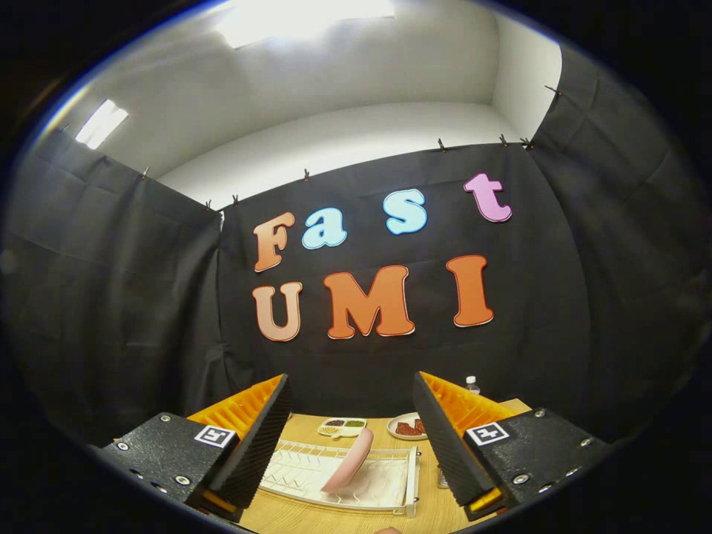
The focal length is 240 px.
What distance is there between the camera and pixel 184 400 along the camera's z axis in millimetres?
726

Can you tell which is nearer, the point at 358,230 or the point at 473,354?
the point at 473,354

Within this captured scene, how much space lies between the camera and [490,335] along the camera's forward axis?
0.791 metres

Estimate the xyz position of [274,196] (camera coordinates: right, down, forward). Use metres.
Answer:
(-0.460, -0.459, 1.270)

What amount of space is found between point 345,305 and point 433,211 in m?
0.587

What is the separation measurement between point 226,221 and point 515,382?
1.767 metres

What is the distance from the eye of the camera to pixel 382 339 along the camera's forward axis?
89.0 cm

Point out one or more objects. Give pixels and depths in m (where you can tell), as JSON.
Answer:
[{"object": "small white divided dish", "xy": [341, 426], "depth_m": 0.677}, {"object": "white wire dish rack", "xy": [296, 469]}, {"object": "pink plate", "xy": [348, 461]}, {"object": "white plate", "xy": [392, 429], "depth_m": 0.624}, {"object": "small bottle", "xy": [472, 384], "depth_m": 0.620}, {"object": "table", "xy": [315, 515]}]

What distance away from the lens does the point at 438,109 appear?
1.647 metres

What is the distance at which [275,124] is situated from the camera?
77.09 inches

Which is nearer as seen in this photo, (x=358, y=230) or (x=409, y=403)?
(x=409, y=403)

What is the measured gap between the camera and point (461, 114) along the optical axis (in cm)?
157.6

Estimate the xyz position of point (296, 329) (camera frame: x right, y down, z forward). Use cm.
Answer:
(-25.6, 30.8, 99.0)

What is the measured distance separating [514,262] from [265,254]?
113.5 cm

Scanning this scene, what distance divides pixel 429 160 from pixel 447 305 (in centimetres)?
82.3

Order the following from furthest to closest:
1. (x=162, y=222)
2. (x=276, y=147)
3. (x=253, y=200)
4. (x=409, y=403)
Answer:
1. (x=276, y=147)
2. (x=253, y=200)
3. (x=162, y=222)
4. (x=409, y=403)

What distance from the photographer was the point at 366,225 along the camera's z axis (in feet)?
3.437

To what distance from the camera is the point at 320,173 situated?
4.233ft
